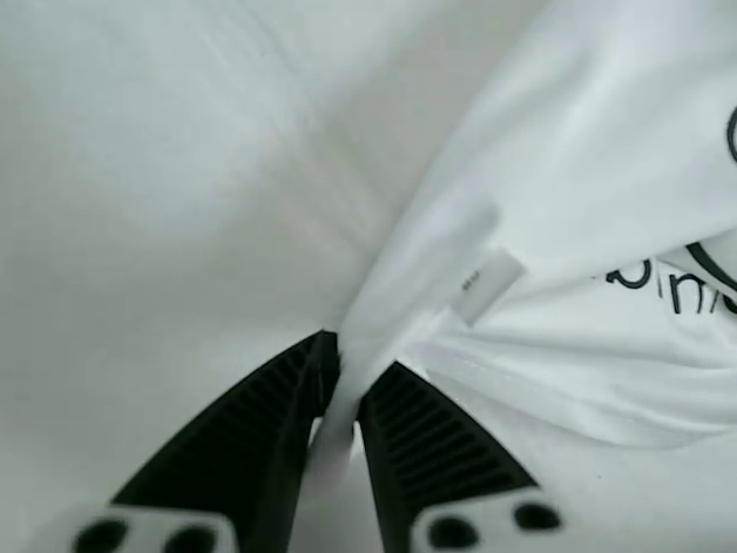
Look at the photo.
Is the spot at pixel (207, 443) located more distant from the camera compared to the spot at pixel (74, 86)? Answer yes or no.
no

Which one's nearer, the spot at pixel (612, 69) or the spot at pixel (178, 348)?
spot at pixel (612, 69)

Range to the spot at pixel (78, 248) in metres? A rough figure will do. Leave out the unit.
0.17

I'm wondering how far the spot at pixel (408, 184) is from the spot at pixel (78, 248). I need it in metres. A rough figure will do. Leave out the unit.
0.11

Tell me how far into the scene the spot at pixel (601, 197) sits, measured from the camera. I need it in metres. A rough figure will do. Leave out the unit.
0.15

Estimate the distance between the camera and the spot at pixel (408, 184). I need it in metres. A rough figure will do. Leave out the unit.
0.16

